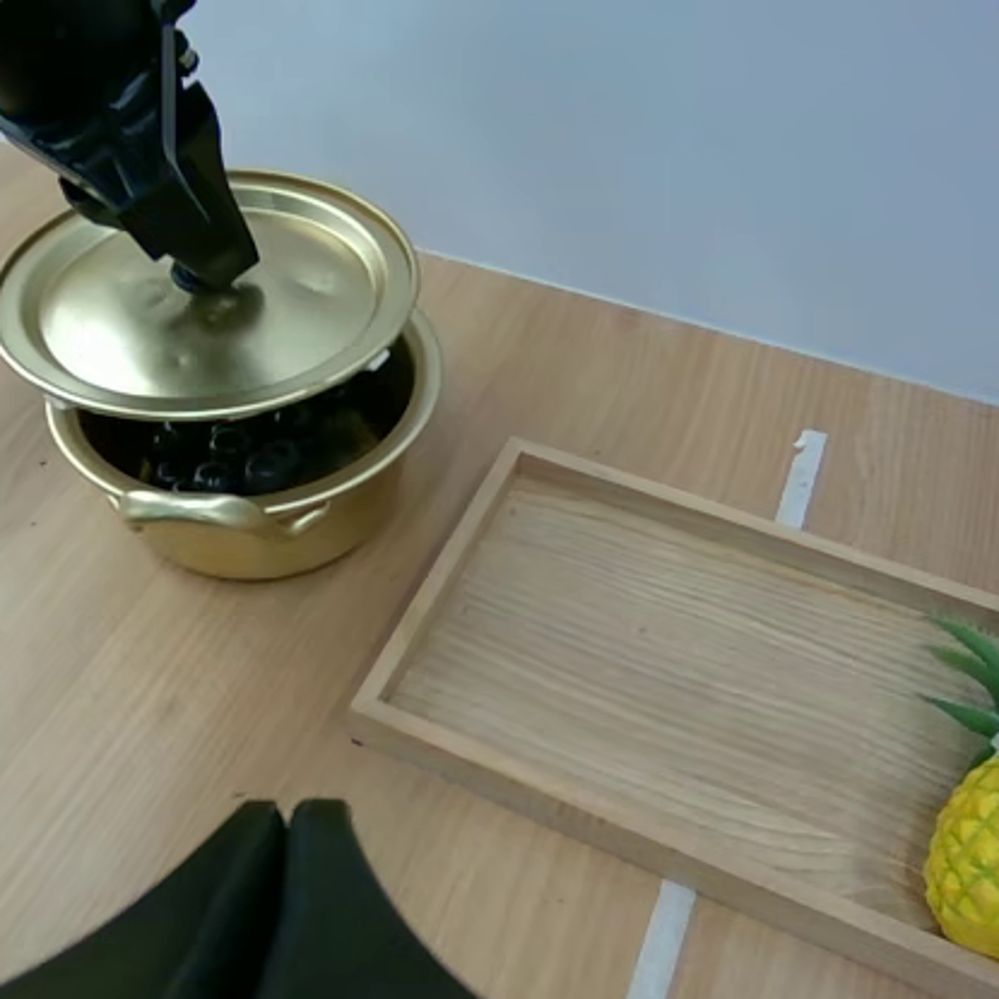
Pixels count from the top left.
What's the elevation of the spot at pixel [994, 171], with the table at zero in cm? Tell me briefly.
Its height is 11.2 cm.
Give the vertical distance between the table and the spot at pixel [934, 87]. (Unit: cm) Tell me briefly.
Its height is 14.0 cm.
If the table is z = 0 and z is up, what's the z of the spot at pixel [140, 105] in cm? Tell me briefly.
Its height is 19.3 cm.
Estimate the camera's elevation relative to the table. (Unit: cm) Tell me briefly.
The camera is at 33.0 cm.
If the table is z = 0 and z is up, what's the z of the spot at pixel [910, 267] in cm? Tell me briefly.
Its height is 6.0 cm.
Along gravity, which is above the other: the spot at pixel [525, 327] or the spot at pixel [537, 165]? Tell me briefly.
It's the spot at pixel [537, 165].
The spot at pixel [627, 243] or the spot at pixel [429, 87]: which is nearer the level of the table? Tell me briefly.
The spot at pixel [627, 243] is lower.
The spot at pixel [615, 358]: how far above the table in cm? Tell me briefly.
Its height is 0.0 cm.
